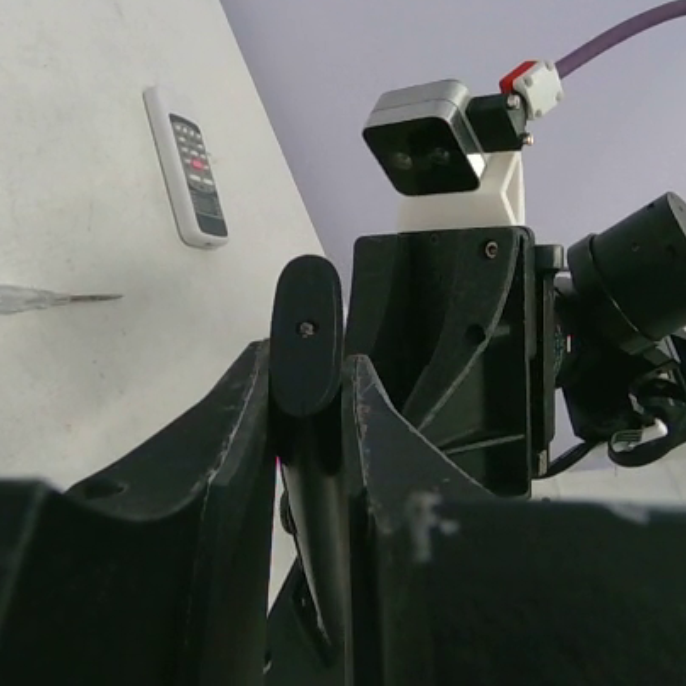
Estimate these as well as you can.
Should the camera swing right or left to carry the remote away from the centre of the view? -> Right
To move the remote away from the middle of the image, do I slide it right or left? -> Left
